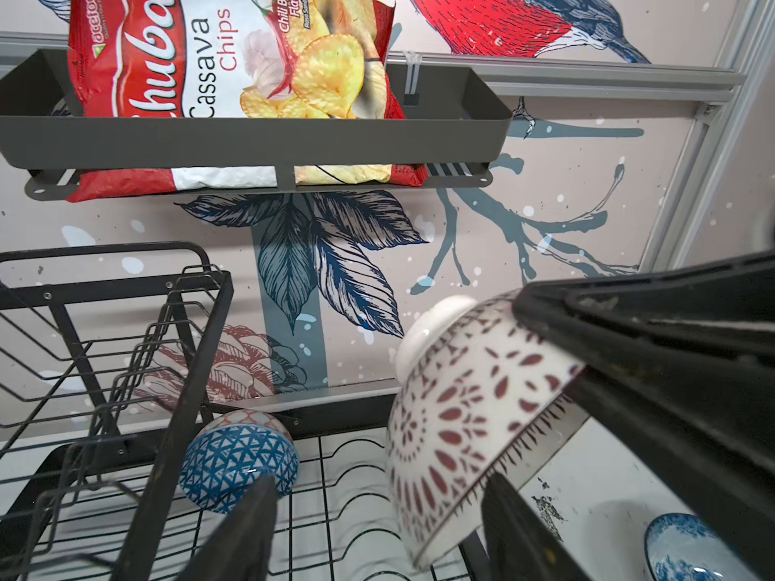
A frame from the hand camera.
The planar move that aligns the end effector with the blue-white floral bowl at (698, 572) is 30.5cm right and 27.4cm down.
The distance from the fingertips to the dark blue geometric bowl at (240, 453) is 28.3cm.
